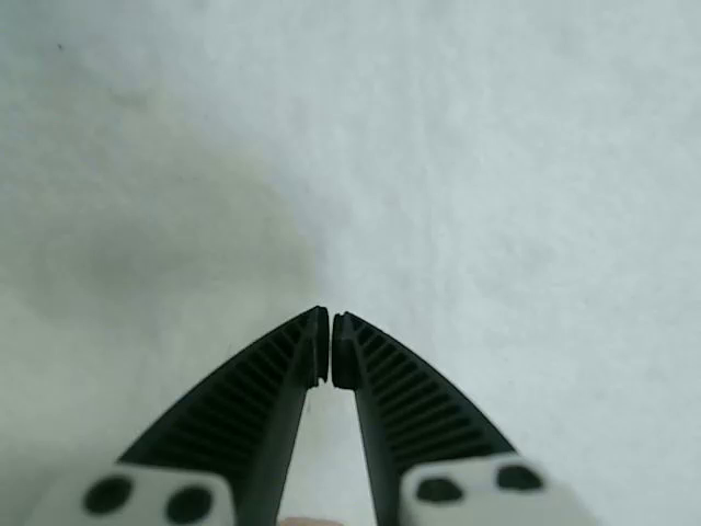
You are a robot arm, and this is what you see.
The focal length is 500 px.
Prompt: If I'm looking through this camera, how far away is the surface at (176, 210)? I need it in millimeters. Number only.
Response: 130

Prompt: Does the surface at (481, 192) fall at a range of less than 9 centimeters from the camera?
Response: no

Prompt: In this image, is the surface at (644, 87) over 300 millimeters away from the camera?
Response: no

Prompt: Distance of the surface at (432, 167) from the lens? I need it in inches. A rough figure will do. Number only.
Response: 5

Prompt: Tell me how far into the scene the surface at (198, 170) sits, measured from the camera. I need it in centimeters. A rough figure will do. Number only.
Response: 13

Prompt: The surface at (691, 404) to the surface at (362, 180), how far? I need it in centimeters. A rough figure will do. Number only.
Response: 12

